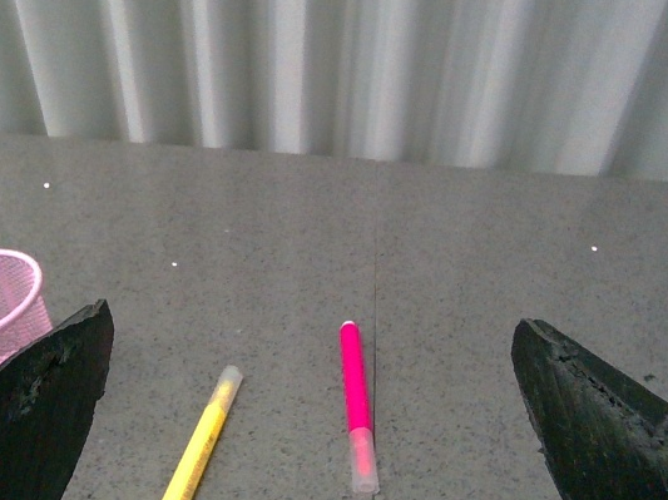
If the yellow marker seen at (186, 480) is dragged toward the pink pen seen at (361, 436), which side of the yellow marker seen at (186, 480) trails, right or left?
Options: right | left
left
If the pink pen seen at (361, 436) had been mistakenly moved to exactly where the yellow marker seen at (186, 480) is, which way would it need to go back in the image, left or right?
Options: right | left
right
